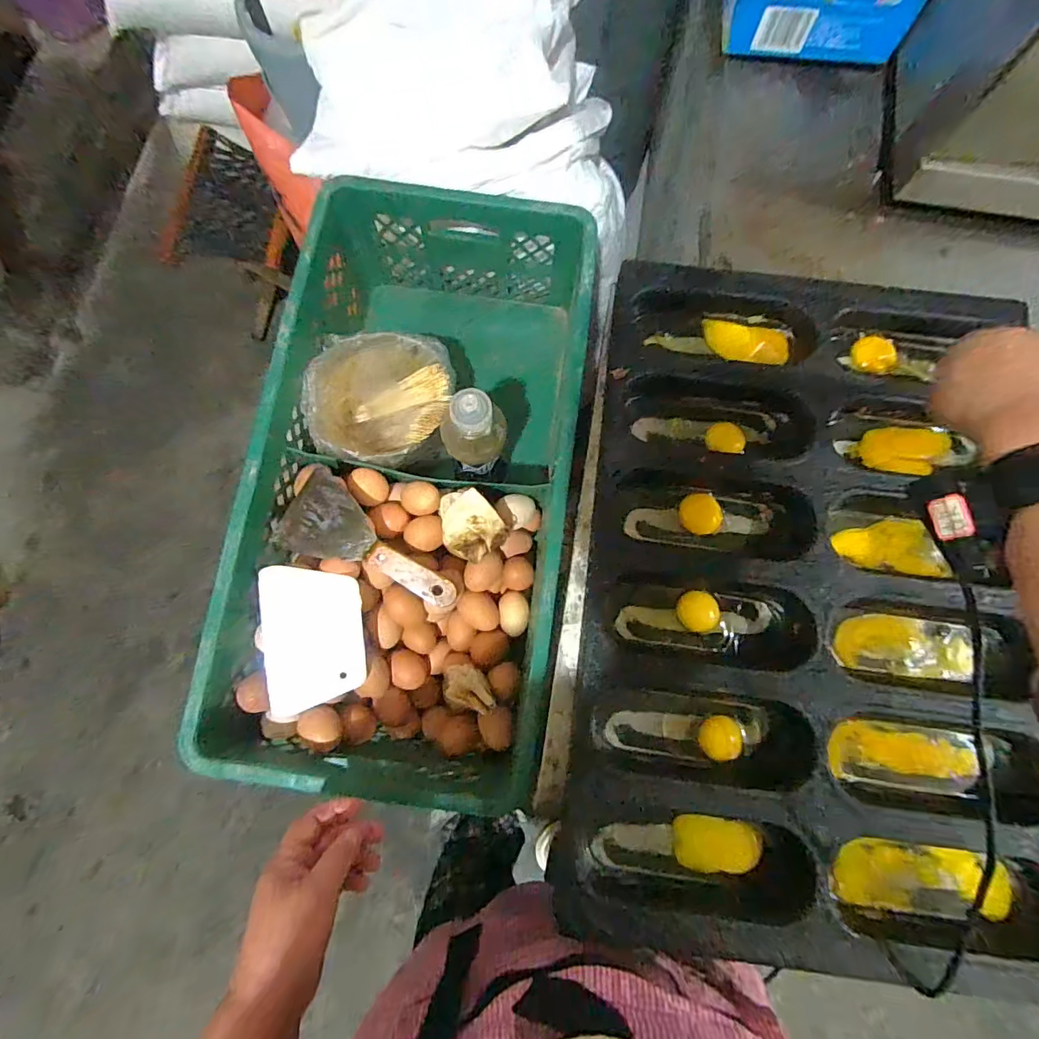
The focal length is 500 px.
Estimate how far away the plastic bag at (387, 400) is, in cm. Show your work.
Edge pixels: (301, 389), (454, 389)
Physical size: about 19.0 cm
Size in pixels = 454 - 301 = 153 px
Depth = focal length * physical size / size in pixels = 500 * 19.0 / 153 = 62.1 cm
